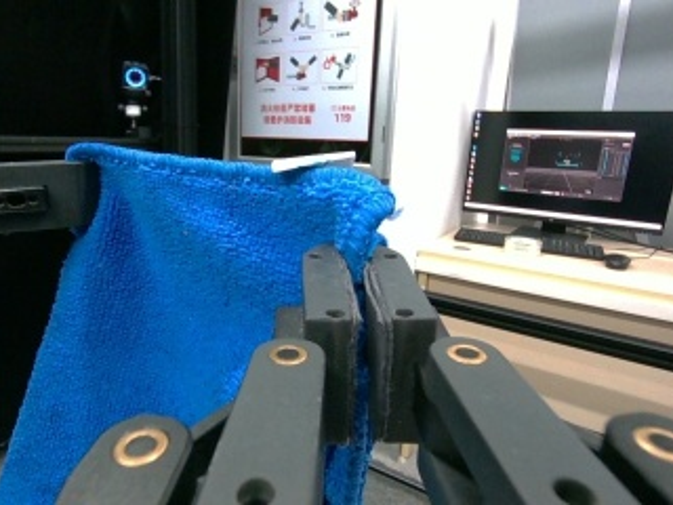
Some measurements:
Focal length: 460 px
Q1. Relative to point (278, 346), how far back does the cloth at (211, 316) sit, in centimetres? Tell me briefly.
A1. Roughly 9 cm.

Q2. Could you tell me how far apart point (379, 85) and the cloth at (211, 316) really are, in centimetres? Tell me briefly.
A2. My estimate is 127 cm.

Q3. What depth does the camera see point (152, 333) at, in centimetres? Tell me briefly.
A3. Close to 18 cm.

Q4. How far is it from point (634, 51) over to point (648, 154), in centimetres? Tell me briefly.
A4. Around 40 cm, point to point.

